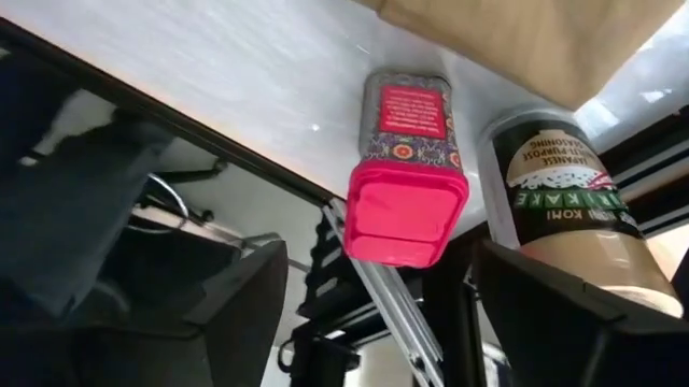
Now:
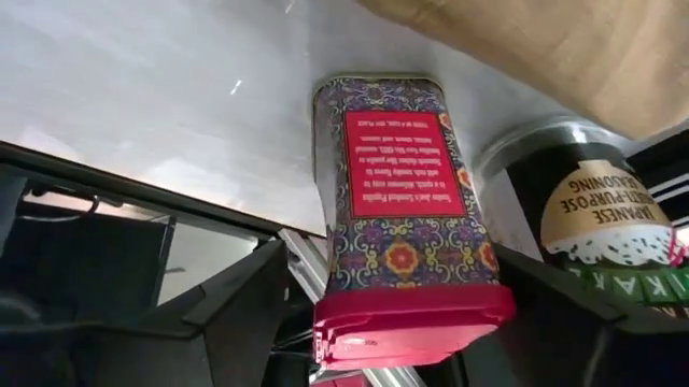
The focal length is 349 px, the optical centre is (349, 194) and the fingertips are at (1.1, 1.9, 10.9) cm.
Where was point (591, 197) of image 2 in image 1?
[543, 150]
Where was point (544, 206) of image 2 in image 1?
[511, 158]
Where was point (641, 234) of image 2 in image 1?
[572, 171]
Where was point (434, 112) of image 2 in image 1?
[439, 91]
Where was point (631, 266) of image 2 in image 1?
[559, 188]
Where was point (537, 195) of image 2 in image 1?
[509, 152]
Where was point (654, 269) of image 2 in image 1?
[574, 189]
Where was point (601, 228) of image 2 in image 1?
[545, 167]
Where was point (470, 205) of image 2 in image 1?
[450, 135]
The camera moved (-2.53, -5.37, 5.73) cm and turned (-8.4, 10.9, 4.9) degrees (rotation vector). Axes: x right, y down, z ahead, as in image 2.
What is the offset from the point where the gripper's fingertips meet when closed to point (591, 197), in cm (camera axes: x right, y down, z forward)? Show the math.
Same point in image 1: (543, 150)
Lens distortion: small
Corrected for the turn = (543, 150) rotated by (8.4, -10.9, -4.9) degrees = (462, 89)
Parallax in x = 462 - 591 = -129 px
Pixels from centre = 462 - 349 = 113 px
Depth = (focal length · move right - pixels from centre · move ahead) / parallax = (349 · (-2.53) - 113 · 5.73) / (-129) = (-882.97 - 647.49) / (-129) = -1530.46 / (-129) = 11.9 cm
Right of the camera = (x - centre x) · depth / focal length = (591 - 349) · 11.9 / 349 = 8.3 cm
Down from the camera = (y - centre y) · depth / focal length = (197 - 194) · 11.9 / 349 = 0.1 cm
Offset = (right, down, depth) - fingertips = (8.3, 0.1, 11.9) - (1.1, 1.9, 10.9) = (7.2, -1.8, 1.0) cm
Between the fingers? no
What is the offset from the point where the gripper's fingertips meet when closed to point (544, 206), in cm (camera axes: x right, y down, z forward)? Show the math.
Same point in image 1: (511, 158)
Lens distortion: small
Corrected for the turn = (511, 158) rotated by (8.4, -10.9, -4.9) degrees = (434, 99)
Parallax in x = 434 - 544 = -110 px
Pixels from centre = 434 - 349 = 85 px
Depth = (focal length · move right - pixels from centre · move ahead) / parallax = (349 · (-2.53) - 85 · 5.73) / (-110) = (-882.97 - 487.05) / (-110) = -1370.02 / (-110) = 12.5 cm
Right of the camera = (x - centre x) · depth / focal length = (544 - 349) · 12.5 / 349 = 7.0 cm
Down from the camera = (y - centre y) · depth / focal length = (206 - 194) · 12.5 / 349 = 0.4 cm
Offset = (right, down, depth) - fingertips = (7.0, 0.4, 12.5) - (1.1, 1.9, 10.9) = (5.9, -1.5, 1.6) cm
Between the fingers? no
